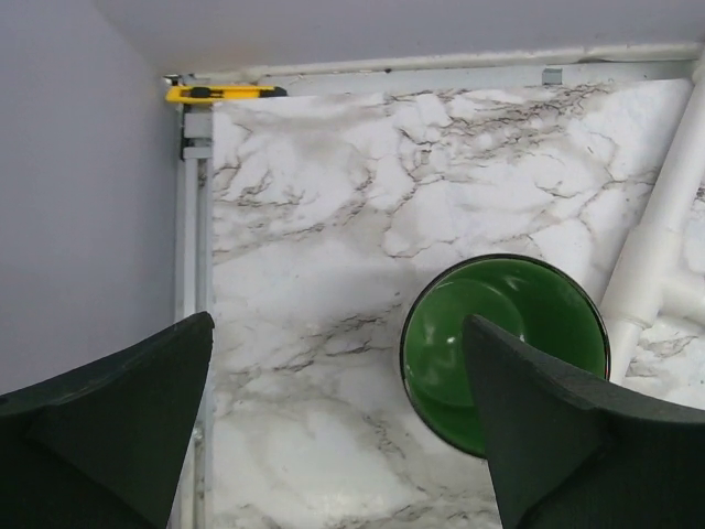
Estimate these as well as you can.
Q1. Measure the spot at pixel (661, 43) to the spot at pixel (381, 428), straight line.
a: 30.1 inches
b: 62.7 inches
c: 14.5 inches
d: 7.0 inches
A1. c

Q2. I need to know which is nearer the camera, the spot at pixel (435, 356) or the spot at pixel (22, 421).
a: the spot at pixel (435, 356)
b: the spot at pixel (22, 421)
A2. b

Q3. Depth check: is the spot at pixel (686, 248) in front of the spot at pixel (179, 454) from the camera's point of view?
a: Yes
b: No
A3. b

